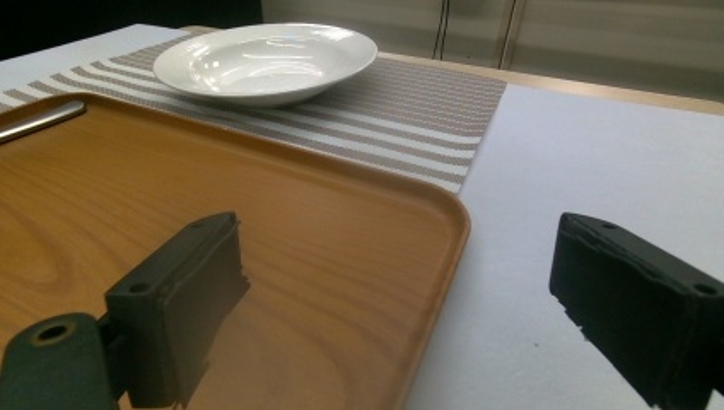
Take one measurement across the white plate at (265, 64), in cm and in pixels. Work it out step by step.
True size ~ 19.5 cm
Edges: (154, 64), (367, 64)
Size in the image = 367 - 154 = 213 px
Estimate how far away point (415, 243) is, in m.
0.20
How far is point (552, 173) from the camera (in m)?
0.26
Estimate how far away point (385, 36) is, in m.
1.42
